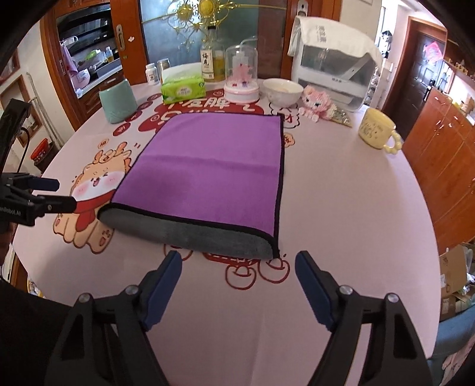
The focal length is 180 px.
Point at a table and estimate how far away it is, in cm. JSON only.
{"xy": [341, 207], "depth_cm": 27.5}
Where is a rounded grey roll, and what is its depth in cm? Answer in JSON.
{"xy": [193, 231], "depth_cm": 23.5}
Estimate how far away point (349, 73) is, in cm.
36.8
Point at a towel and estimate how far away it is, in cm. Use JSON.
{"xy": [214, 166], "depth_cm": 31.6}
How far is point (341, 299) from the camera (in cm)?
6.5
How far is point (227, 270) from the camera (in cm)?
22.4
